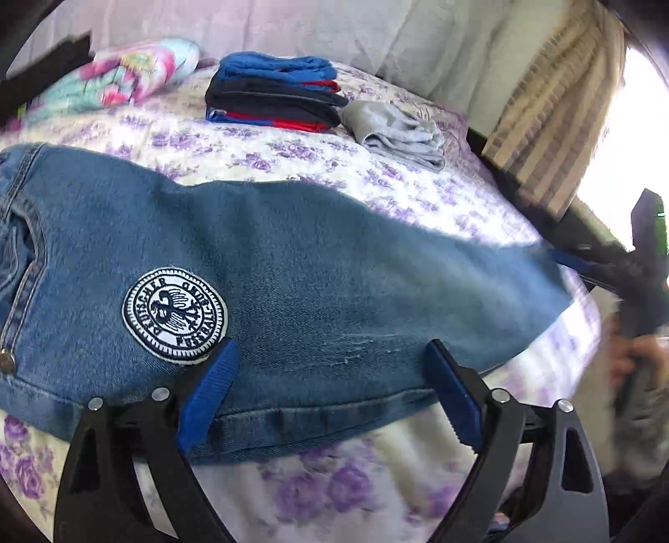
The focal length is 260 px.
Is pixel (323, 148) at a shallower depth than pixel (271, 290)? Return JSON.
Answer: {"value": false}
depth from camera for pixel (259, 409)
I need it in m. Return JSON.
Answer: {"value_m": 0.086}
How far does pixel (379, 273) lie from the point of view of this shot (m)? Return JSON.
Answer: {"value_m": 0.148}
State how much farther from the camera pixel (318, 214) is than pixel (195, 252). I need it in m. Return JSON.
Answer: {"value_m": 0.036}
how far away is pixel (195, 395) from the camera in this shot
I need it in m. Return JSON.
Answer: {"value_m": 0.066}
Checking: how far is pixel (323, 148) from pixel (195, 395) (m)? Return JSON.
Answer: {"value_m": 0.363}
Judging from the image, how far is pixel (195, 252) from pixel (271, 290) (m)? Return JSON.
Answer: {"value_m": 0.046}
